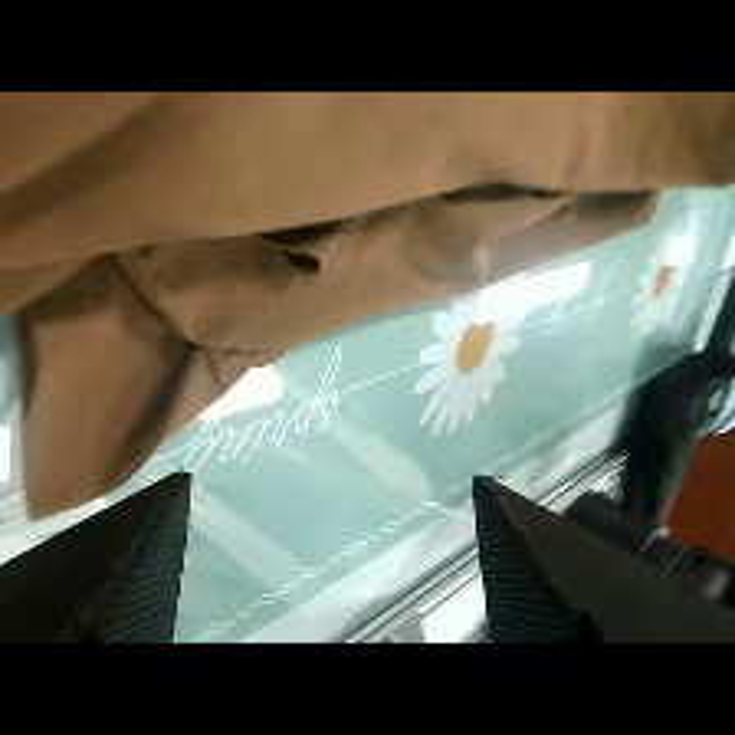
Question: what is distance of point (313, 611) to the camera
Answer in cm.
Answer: Depth: 45.4 centimeters.

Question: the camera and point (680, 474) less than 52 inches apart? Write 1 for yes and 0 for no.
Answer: 1

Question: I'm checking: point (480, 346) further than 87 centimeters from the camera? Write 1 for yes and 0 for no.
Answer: 0

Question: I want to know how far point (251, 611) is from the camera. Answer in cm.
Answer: About 40.4 centimeters.

